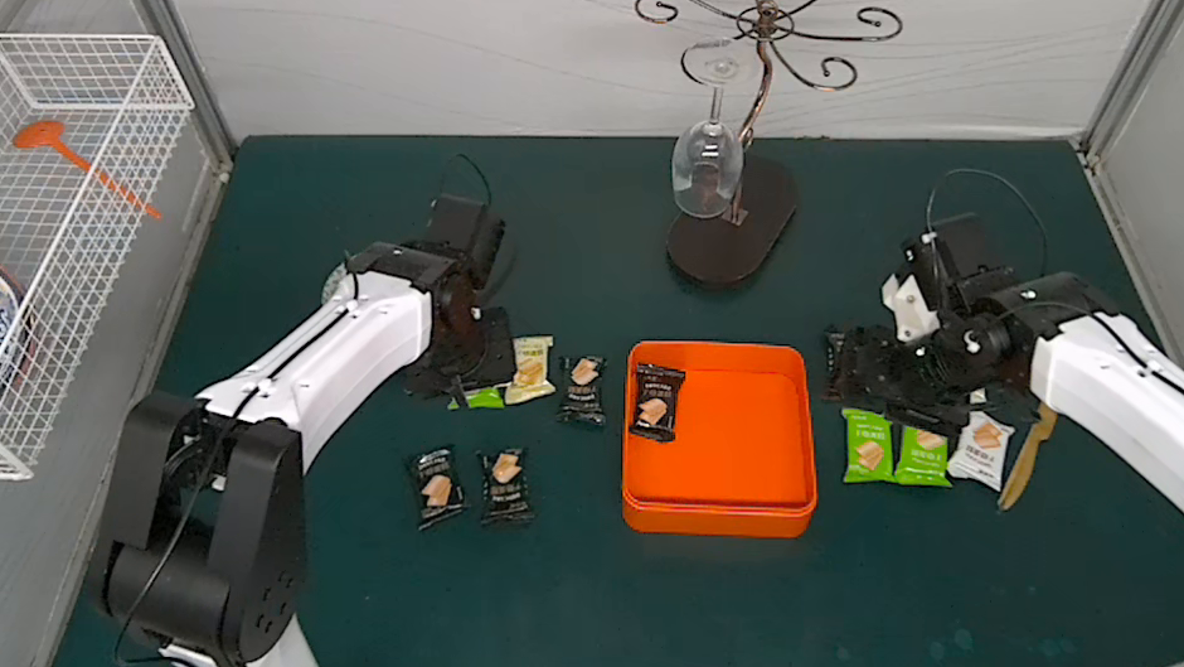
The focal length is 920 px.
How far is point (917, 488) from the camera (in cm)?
92.6
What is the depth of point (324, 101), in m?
1.20
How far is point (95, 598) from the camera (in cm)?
47.9
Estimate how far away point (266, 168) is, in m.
1.24
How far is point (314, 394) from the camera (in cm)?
52.8
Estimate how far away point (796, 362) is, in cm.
96.5
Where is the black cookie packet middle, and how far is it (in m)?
(505, 504), 0.903 m
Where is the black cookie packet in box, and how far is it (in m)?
(441, 496), 0.904 m
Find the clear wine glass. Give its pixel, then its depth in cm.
(708, 154), 89.9 cm
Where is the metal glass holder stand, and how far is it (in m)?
(763, 206), 1.144 m
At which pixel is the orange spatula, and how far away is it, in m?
(44, 133), 0.793 m
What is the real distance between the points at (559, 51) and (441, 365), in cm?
50.9
